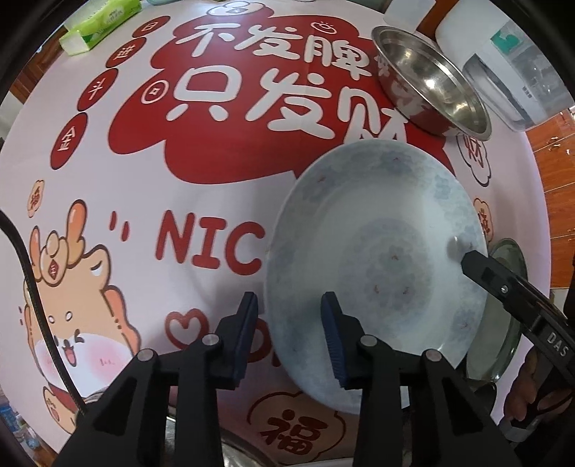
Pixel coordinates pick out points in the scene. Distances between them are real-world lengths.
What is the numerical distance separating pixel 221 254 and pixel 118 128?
14.5 centimetres

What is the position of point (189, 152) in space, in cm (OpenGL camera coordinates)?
(-6.7, 6.3, -13.3)

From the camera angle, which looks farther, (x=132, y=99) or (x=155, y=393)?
(x=132, y=99)

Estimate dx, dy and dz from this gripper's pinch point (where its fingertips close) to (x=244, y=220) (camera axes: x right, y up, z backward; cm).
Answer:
(-2.5, 4.9, -0.3)

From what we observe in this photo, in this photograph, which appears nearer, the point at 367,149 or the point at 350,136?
the point at 367,149

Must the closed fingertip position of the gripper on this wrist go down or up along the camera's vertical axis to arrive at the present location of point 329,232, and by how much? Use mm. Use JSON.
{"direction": "up", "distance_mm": 41}

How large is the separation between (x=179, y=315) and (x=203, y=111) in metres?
0.146

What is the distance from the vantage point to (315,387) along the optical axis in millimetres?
100

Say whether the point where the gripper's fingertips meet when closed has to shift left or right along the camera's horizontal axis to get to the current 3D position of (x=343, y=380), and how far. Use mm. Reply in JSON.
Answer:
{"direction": "right", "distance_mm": 20}

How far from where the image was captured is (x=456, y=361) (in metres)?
0.112

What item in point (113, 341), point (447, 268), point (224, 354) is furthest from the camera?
point (447, 268)

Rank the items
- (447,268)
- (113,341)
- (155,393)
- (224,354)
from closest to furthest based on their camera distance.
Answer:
(155,393)
(224,354)
(113,341)
(447,268)

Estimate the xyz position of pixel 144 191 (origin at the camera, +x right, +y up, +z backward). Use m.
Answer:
(-0.097, 0.036, -0.126)

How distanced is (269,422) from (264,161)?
18.5 centimetres

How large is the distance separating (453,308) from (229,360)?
0.168 m

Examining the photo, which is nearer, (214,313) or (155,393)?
(155,393)

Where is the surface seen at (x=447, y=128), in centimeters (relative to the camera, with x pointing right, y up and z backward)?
(14.1, 10.1, -13.5)

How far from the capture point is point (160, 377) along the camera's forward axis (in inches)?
2.34

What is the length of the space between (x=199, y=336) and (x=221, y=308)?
24 millimetres

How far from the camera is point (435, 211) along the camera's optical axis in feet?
0.464

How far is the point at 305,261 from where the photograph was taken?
12.3 centimetres

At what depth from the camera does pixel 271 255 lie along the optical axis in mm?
104

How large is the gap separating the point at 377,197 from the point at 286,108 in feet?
0.314

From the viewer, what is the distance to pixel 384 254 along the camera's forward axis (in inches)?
5.40

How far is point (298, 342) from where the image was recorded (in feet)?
0.364

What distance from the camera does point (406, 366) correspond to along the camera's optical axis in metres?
0.063

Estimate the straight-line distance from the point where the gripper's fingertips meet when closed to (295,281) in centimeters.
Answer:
2.0
